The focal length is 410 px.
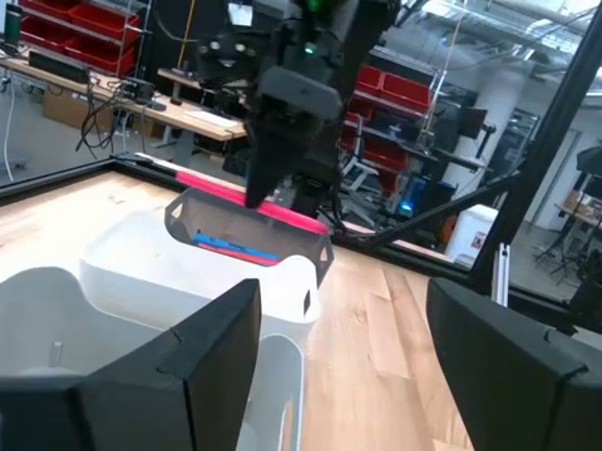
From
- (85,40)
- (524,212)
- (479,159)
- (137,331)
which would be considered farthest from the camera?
(85,40)

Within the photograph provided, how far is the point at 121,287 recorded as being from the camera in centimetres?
29.8

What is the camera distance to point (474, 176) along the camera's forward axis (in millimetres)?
3922

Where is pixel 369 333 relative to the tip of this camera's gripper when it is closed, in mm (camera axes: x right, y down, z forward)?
(72, 114, 391)

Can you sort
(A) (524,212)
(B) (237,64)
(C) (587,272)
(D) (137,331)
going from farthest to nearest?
(C) (587,272) → (A) (524,212) → (B) (237,64) → (D) (137,331)

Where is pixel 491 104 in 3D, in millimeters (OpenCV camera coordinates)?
(2222, -1414, 4687)

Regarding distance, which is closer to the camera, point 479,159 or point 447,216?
point 447,216

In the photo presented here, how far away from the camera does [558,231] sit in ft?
15.36

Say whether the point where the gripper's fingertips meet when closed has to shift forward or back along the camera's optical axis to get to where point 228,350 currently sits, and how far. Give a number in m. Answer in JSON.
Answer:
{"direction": "back", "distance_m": 0.033}

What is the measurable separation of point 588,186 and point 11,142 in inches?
223.10

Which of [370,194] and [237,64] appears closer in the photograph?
[237,64]

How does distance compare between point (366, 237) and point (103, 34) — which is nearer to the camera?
point (366, 237)

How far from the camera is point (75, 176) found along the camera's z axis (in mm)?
659

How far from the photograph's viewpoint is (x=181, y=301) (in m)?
0.30

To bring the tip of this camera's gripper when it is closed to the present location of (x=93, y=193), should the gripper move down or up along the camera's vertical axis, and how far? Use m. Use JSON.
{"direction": "up", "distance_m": 0.069}

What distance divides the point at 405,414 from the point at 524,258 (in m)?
4.96

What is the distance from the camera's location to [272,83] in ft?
0.87

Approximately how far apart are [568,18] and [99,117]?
4.75 m

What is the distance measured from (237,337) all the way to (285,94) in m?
0.22

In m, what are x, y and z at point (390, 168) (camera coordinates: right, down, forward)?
(0.977, -0.619, 4.407)

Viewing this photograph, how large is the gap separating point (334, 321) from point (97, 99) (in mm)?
1904

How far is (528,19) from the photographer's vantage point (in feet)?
14.89

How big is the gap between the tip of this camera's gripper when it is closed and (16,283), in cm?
23.5

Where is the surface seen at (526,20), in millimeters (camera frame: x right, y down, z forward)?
(2566, -2337, 4547)

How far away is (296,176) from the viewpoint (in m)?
0.76

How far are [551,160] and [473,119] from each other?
11.798ft

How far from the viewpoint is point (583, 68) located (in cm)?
64.7
